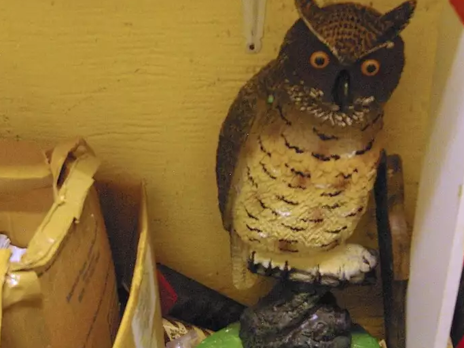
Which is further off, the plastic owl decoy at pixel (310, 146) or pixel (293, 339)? Pixel (293, 339) lies farther out.
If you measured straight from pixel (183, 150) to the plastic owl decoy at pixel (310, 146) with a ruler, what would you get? Roughly 8.6 in in a straight line.
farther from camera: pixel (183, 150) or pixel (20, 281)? The more distant is pixel (183, 150).
